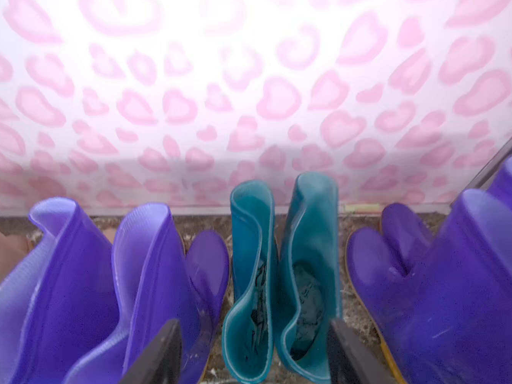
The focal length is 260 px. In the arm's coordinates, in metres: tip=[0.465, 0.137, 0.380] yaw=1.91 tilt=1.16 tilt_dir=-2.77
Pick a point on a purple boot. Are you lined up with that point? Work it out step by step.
Purple boot: at (487, 325)
Going straight down, the gripper lands at: (262, 369)
Offset right in the picture ≈ 0.197 m
Offset up in the picture ≈ 0.036 m
Picture right, in the arm's axes = (cos(yaw), sin(yaw)) = (cos(1.91), sin(1.91)) = (-0.333, 0.943)
Picture up, in the arm's axes = (-sin(yaw), cos(yaw)) = (-0.943, -0.333)
Move = offset right · picture right + offset up · picture up = 0.197 · (-0.333, 0.943) + 0.036 · (-0.943, -0.333) = (-0.100, 0.174) m
Goal = tip + move = (0.465, 0.137) + (-0.100, 0.174) = (0.365, 0.311) m
Distance to move = √((-0.100)² + 0.174²) = 0.201 m
Lined up (within 0.02 m)? 0.201 ≥ 0.02, so no
